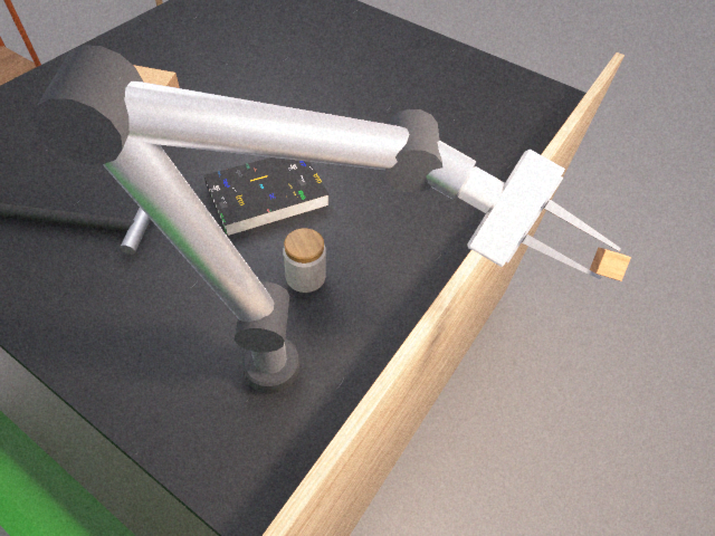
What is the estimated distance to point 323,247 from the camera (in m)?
0.859

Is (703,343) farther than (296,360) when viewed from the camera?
Yes

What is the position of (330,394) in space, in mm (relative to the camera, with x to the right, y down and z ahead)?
(-43, 197, 813)

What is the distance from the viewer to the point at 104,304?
0.887 metres

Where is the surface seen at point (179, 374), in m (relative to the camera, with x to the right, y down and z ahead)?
(-0.279, 0.167, 0.819)

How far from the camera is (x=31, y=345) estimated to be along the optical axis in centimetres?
83.5

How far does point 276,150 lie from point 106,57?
0.528 ft

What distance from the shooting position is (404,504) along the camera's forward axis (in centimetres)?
155.9

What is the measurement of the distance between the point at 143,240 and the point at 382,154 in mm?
590

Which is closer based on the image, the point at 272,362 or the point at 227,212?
the point at 272,362

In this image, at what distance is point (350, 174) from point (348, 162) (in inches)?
21.69

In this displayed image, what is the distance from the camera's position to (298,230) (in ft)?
2.871

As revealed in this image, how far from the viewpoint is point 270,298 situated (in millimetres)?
678

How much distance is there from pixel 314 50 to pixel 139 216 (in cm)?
68.5

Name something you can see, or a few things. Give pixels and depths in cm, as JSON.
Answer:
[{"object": "book", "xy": [265, 192], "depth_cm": 101.6}, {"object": "jar", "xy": [304, 260], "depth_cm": 84.6}, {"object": "block", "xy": [610, 264], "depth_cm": 58.6}]

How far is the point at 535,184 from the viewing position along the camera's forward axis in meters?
0.582

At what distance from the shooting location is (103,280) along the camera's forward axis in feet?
3.000

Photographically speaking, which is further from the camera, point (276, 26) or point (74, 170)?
point (276, 26)
